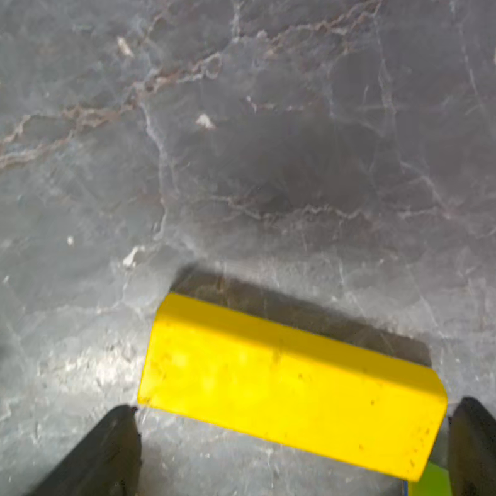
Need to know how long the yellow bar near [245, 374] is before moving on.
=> 8.9 centimeters, roughly.
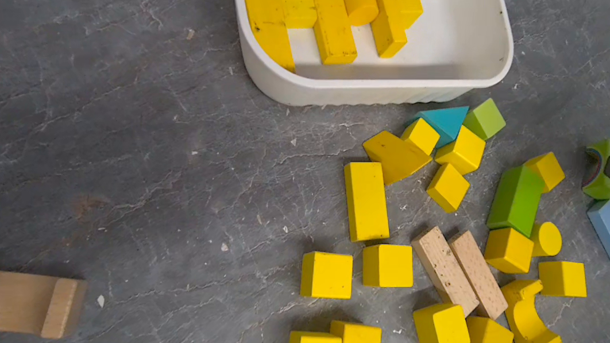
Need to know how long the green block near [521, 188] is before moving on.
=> 6.1 centimeters, roughly.
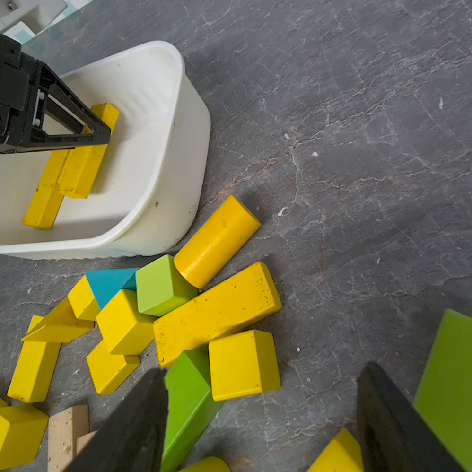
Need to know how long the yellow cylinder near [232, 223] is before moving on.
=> 6.1 centimeters, roughly.
